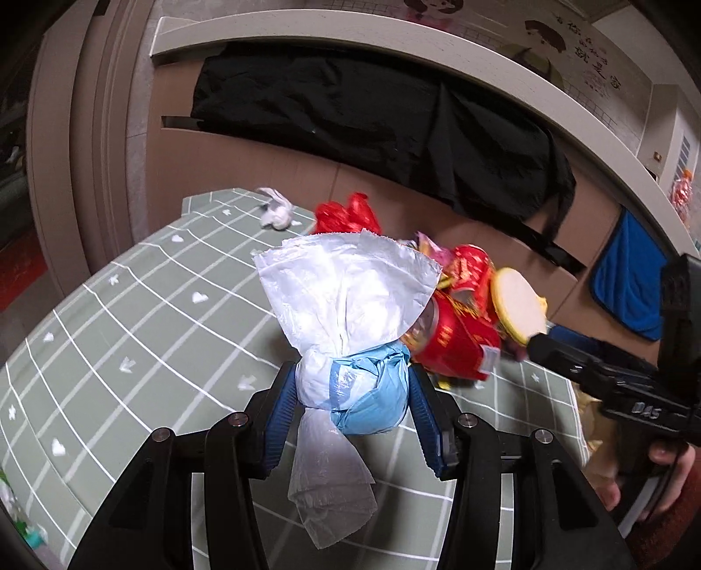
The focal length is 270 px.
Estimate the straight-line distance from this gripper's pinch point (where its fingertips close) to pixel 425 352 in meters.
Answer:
0.079

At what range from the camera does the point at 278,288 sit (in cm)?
11.4

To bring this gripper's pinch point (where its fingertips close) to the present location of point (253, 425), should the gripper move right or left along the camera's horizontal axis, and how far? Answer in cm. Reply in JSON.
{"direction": "left", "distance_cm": 3.0}

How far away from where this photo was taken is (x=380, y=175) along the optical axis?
0.359m

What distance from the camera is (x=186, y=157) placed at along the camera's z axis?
42.0 centimetres

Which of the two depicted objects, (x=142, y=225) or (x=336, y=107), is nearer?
(x=336, y=107)

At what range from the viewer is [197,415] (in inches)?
5.82

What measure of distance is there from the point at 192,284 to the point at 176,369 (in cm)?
9.8

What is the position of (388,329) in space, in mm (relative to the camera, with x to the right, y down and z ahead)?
(16, 14, 111)

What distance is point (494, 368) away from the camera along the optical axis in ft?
0.865

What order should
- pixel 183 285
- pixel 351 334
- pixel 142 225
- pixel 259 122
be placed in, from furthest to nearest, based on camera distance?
pixel 142 225, pixel 259 122, pixel 183 285, pixel 351 334

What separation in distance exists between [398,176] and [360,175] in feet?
0.197

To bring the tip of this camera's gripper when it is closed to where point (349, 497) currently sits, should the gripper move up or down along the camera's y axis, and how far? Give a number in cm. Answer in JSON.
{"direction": "down", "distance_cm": 3.7}

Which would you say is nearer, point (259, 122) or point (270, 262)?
point (270, 262)

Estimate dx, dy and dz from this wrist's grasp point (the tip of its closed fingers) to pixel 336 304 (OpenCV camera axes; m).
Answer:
(-0.006, -0.031, -0.019)

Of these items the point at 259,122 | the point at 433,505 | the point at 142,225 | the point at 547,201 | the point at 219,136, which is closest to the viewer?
the point at 433,505

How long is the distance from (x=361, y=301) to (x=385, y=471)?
0.128 metres

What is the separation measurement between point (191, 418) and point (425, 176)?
365 mm

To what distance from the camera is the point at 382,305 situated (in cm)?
11.2

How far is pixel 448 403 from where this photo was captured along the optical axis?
8.6cm

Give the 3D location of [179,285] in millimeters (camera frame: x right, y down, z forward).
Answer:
(-170, -11, 227)

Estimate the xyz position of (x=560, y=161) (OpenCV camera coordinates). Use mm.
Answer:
(278, -180, 244)

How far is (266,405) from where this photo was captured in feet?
0.270

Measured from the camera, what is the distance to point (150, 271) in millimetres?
225

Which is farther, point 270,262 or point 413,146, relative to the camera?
point 413,146

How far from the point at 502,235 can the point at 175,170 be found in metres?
0.639

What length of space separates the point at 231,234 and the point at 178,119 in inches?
13.88
